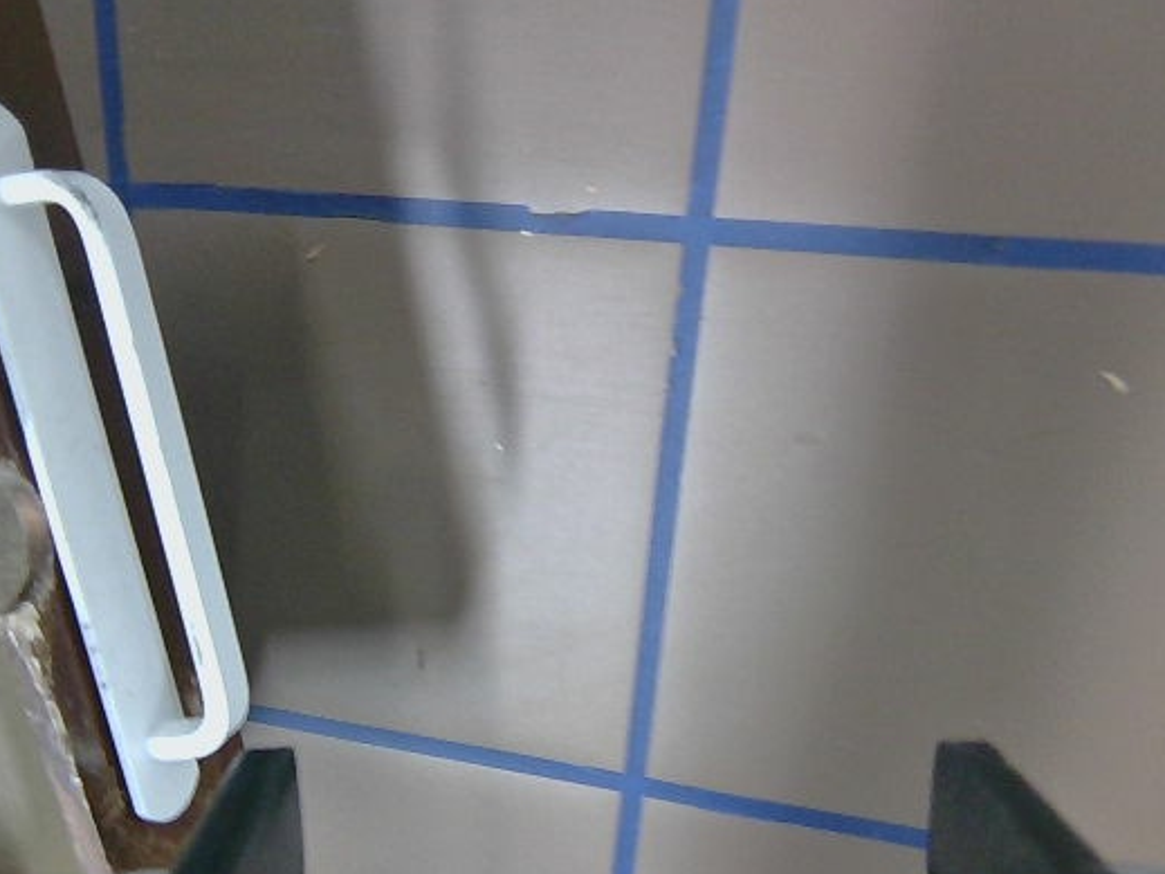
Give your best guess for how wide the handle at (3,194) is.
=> ~4.0 cm
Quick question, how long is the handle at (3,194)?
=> ~17.9 cm
